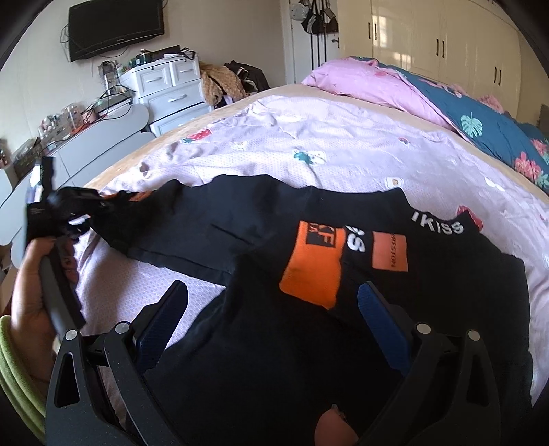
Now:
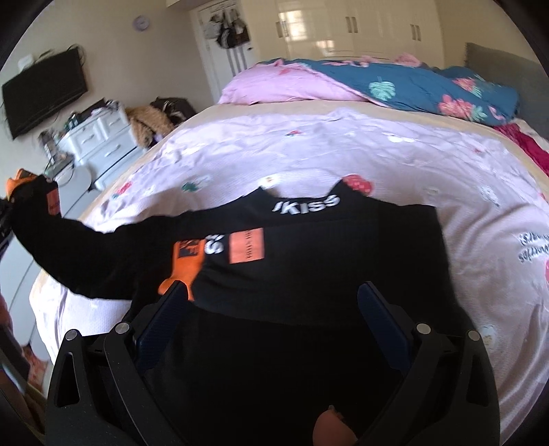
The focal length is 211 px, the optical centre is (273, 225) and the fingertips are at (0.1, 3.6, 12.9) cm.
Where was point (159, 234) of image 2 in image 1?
[277, 203]
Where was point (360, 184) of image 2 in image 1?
[473, 218]
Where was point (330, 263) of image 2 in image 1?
[464, 293]
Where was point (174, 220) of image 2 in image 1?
[296, 191]
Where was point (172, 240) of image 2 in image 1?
[294, 216]
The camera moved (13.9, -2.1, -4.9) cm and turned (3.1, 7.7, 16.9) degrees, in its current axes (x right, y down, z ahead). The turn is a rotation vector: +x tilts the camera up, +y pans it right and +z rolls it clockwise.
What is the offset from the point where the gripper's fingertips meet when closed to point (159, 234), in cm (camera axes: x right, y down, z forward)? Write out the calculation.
In image 1: (277, 203)
Lens distortion: too large to triangulate
Estimated depth ≈ 29.3 cm
Right of the camera ≈ -17.7 cm
Down from the camera ≈ 1.4 cm
Offset = (right, down, depth) - fingertips = (-17.7, 1.4, 29.3) - (0.1, 3.6, 12.9) = (-17.8, -2.2, 16.4) cm
Between the fingers? no
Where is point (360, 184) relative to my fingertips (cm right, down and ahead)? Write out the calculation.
In image 1: (473, 218)
Lens distortion: too large to triangulate
Estimated depth ≈ 32.6 cm
Right of the camera ≈ 14.5 cm
Down from the camera ≈ -6.8 cm
Offset = (right, down, depth) - fingertips = (14.5, -6.8, 32.6) - (0.1, 3.6, 12.9) = (14.4, -10.4, 19.7) cm
Between the fingers? no
